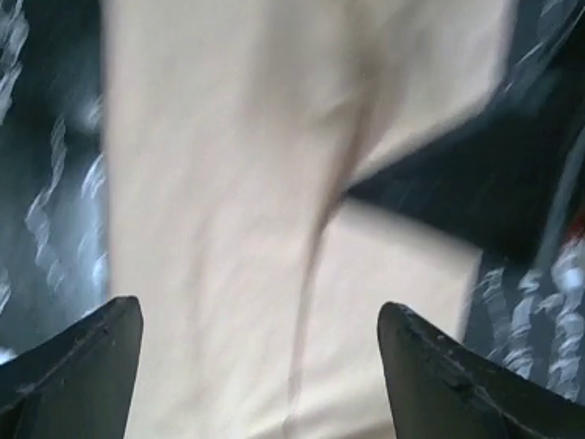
What is the fingertip distance to the tan cloth located at (308, 3)?
=> ~8.0in
